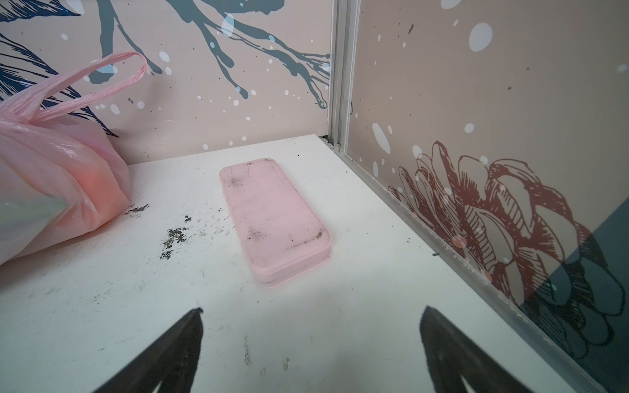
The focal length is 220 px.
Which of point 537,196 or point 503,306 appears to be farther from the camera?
point 503,306

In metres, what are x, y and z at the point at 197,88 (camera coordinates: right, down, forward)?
(-0.212, -0.179, 0.401)

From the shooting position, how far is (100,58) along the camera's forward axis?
336mm

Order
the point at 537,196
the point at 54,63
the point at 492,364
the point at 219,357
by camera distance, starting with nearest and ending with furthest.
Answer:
the point at 492,364 < the point at 219,357 < the point at 537,196 < the point at 54,63

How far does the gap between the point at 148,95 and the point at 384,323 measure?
0.475 meters

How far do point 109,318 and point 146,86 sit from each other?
13.48 inches

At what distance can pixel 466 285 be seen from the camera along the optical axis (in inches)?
8.85

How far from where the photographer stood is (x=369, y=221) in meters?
0.294

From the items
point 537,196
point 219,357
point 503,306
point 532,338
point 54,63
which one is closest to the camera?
point 219,357

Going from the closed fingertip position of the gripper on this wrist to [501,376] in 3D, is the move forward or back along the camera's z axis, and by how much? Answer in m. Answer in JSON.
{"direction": "back", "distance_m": 0.034}

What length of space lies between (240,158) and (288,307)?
11.54 inches

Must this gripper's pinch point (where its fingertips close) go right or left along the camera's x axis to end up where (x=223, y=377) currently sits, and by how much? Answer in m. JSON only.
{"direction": "left", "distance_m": 0.066}

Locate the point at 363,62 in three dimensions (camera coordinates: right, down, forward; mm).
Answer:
(92, -229, 411)

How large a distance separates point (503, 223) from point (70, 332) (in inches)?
16.85

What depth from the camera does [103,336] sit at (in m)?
0.185

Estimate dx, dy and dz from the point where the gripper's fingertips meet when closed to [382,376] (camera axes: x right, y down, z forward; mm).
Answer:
(53, 79, 72)

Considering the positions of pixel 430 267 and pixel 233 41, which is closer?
pixel 430 267

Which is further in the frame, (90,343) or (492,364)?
(90,343)

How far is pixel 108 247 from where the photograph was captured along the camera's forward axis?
0.258 m

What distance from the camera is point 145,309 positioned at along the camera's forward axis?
20.2 cm

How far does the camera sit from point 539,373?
169 mm

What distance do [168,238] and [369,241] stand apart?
24.5 cm

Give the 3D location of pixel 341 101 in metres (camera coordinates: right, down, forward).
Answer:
(0.062, -0.188, 0.486)

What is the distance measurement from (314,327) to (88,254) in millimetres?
265

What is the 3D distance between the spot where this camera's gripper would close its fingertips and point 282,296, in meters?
0.130

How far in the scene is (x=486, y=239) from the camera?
0.267 meters

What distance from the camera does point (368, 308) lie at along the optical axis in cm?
20.5
